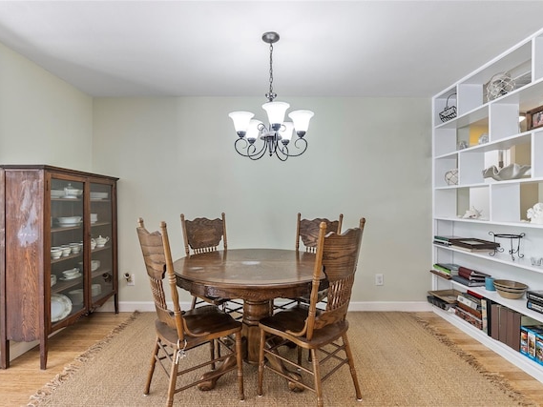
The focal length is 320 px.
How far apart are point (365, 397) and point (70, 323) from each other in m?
2.29

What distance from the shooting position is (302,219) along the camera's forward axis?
10.8 feet

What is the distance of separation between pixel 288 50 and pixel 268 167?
4.41 feet

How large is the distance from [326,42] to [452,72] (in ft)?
4.40

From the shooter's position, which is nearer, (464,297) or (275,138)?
(275,138)

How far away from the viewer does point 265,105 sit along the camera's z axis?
6.61ft

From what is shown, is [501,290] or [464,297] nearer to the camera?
[501,290]

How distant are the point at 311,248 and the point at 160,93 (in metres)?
2.24

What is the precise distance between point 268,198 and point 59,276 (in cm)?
202

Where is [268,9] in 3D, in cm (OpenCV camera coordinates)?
(-2, -114, 185)

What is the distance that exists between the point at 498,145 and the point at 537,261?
0.96 m

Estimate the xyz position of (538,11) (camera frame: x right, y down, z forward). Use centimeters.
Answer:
(161, -115, 190)

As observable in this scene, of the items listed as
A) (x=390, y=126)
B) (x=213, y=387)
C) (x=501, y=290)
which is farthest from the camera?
(x=390, y=126)

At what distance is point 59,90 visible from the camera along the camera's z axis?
2952mm

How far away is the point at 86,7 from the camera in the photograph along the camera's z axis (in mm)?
1839

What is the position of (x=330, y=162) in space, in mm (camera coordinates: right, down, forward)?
(649, -450, 3470)

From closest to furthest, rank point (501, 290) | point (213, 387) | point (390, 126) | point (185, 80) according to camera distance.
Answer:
1. point (213, 387)
2. point (501, 290)
3. point (185, 80)
4. point (390, 126)

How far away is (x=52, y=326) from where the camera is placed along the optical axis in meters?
2.37

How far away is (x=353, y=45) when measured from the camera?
2.28m

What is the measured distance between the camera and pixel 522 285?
98.9 inches

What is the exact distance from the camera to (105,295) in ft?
10.3

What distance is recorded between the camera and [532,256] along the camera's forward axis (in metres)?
2.43

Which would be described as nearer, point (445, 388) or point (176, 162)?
point (445, 388)
